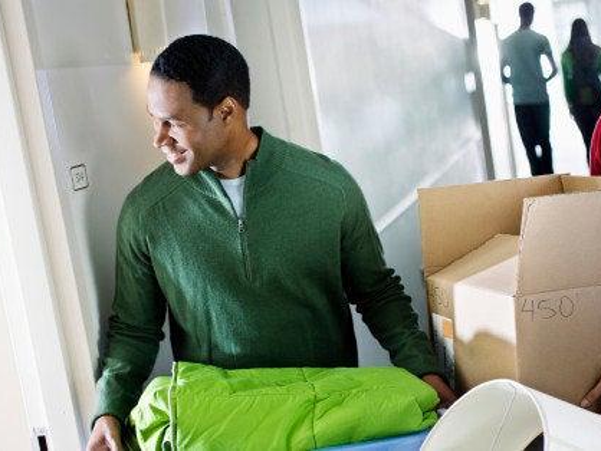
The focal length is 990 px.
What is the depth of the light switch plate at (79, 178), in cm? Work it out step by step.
Endpoints: (77, 164), (80, 190)
Real span ≈ 4.9 cm
Span in the image = √((80 − 77)² + (190 − 164)²) = 26 px
Depth = focal length × real span / span in the image = 990 × 4.9 / 26 = 186.6 cm
